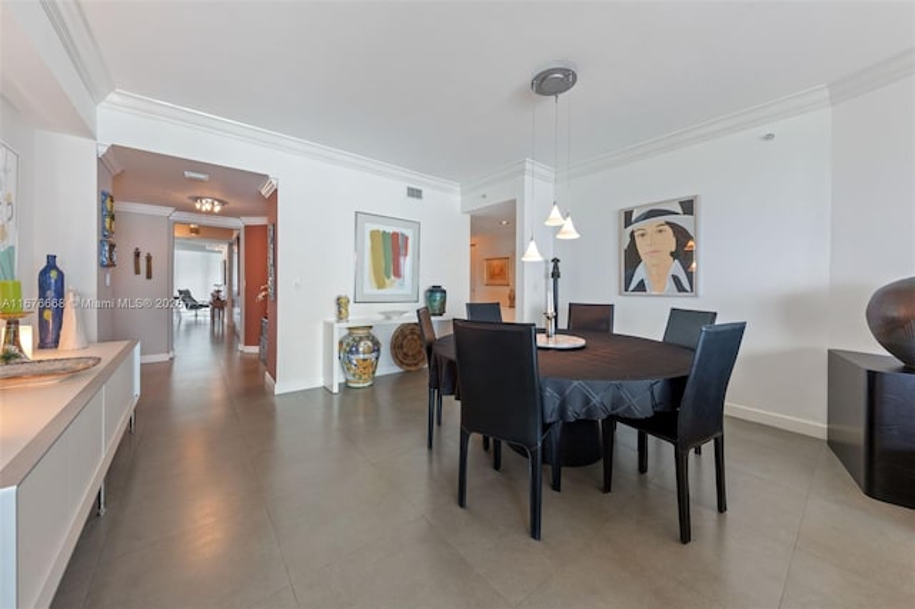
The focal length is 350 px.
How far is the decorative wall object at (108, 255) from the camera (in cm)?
330.2
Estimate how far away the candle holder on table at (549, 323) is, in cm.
257.0
